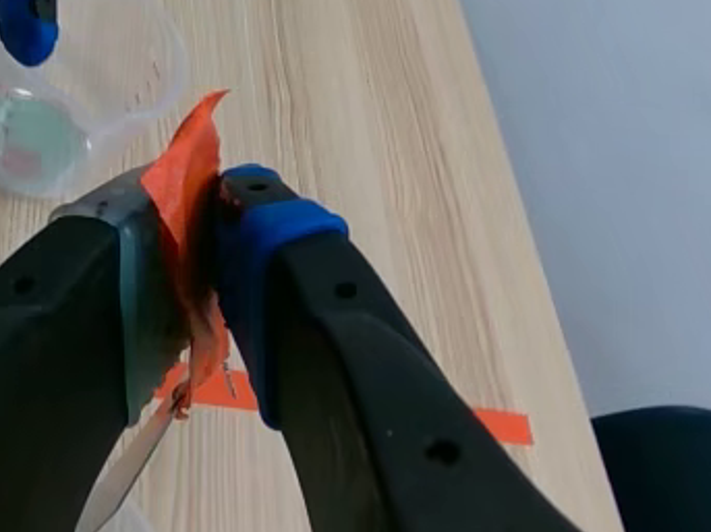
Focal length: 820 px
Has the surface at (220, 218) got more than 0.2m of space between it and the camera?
no
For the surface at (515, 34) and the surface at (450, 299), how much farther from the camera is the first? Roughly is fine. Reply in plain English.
Around 0.41m deeper.
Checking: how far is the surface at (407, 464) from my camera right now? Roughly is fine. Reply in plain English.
Maybe 0.07m.
